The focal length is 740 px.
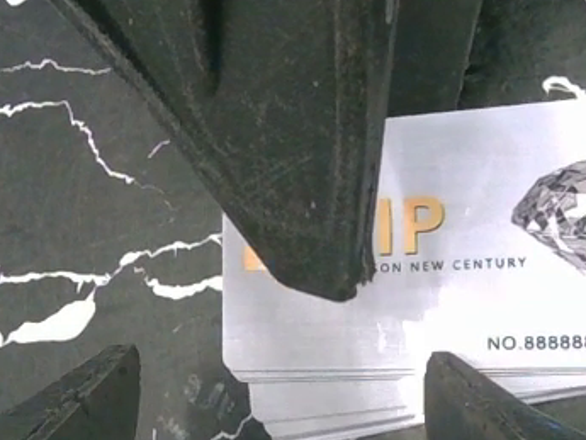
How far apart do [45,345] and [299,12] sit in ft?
0.43

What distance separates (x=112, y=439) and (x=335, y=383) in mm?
51

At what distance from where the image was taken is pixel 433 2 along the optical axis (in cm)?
15.4

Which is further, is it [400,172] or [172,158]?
[172,158]

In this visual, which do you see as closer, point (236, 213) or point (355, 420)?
point (236, 213)

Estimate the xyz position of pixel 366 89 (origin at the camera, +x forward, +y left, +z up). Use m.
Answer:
(0.093, -0.009, 0.016)

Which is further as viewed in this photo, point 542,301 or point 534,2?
point 534,2

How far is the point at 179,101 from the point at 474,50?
9.1 cm

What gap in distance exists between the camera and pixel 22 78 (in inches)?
8.21

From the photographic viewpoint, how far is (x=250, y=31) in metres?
0.10

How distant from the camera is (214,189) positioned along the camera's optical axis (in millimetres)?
110

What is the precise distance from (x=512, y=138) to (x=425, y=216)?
0.02m

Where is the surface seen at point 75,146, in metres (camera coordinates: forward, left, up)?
(0.199, 0.058, 0.019)

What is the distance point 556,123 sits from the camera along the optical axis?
0.15 metres

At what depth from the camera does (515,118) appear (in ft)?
0.52

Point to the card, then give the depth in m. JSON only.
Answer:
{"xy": [532, 257], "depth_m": 0.150}

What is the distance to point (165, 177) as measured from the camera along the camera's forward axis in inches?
7.42

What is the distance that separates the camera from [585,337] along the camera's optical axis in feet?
0.47
